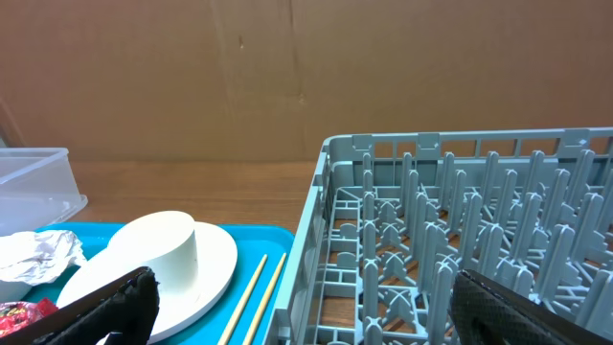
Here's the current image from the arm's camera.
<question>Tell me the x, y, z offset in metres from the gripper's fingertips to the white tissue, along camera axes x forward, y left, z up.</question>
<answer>[0.253, 0.298, -0.059]</answer>
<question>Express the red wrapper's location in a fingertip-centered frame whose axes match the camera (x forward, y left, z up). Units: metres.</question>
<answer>[0.201, 0.271, -0.101]</answer>
